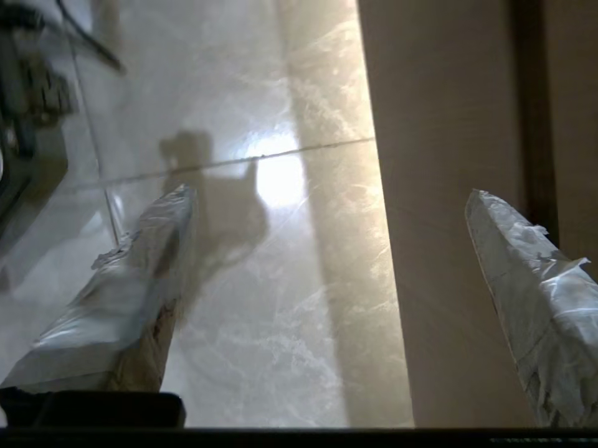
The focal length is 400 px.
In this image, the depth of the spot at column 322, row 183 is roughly 0.731 m.
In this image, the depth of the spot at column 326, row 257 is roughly 0.750 m.
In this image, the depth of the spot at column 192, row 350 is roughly 0.739 m.
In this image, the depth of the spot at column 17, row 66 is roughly 0.467 m.
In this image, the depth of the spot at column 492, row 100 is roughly 0.258 m.
